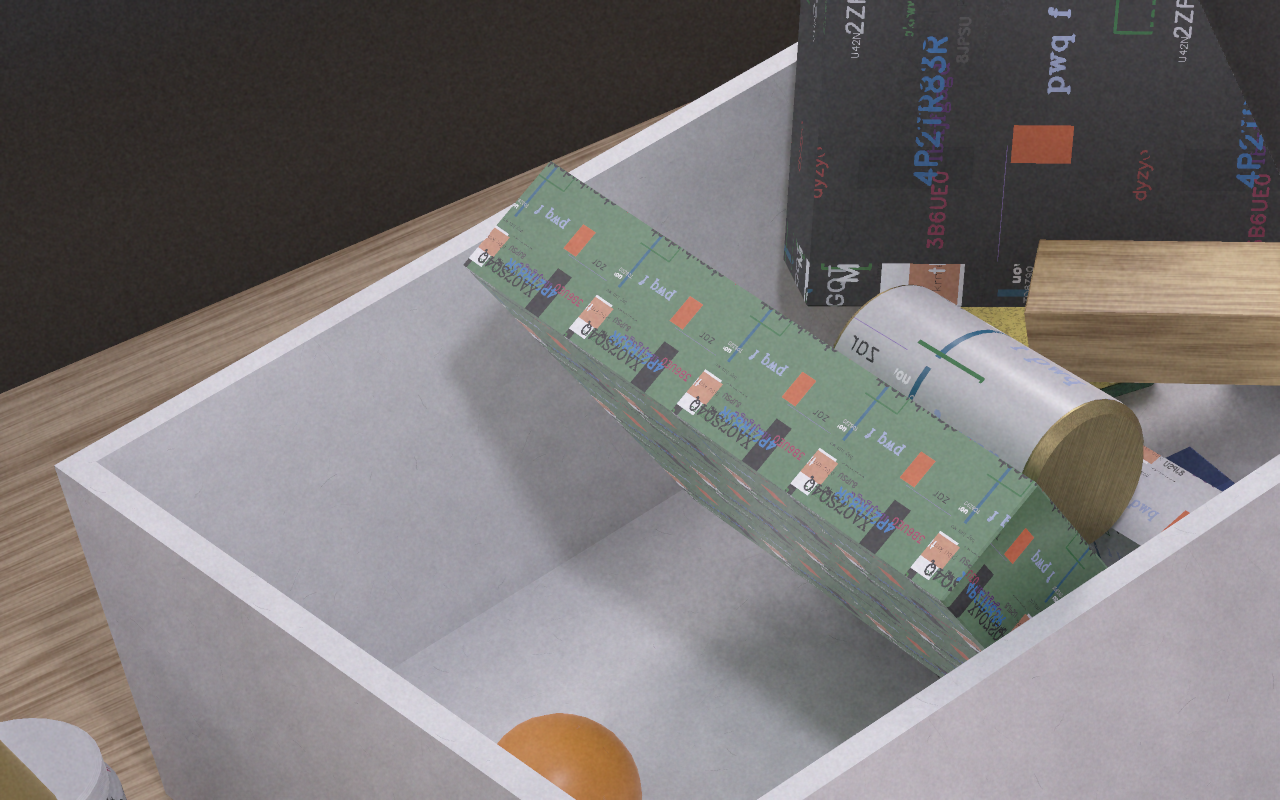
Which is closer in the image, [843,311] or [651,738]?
[651,738]

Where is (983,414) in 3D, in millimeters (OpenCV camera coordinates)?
(131, 6, 1649)

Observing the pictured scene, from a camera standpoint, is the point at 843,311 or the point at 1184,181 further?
the point at 843,311

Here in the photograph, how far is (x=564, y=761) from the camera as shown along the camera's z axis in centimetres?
166.1

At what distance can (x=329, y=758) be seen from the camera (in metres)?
1.613

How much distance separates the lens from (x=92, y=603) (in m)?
1.929

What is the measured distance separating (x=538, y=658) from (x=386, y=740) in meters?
0.273

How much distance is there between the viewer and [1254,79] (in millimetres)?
1293

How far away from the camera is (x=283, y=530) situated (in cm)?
177.4

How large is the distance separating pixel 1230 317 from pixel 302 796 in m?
0.410

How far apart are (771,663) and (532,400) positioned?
0.507ft

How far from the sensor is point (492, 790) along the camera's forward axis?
1491 millimetres

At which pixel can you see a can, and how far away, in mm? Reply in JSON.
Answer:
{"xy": [1004, 400], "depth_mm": 1647}

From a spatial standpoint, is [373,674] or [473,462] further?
[473,462]

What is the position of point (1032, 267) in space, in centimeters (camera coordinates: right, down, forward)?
(16.3, -5.5, 179.5)

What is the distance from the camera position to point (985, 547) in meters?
1.483

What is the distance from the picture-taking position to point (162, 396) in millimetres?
2060

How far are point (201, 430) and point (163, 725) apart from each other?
125 millimetres
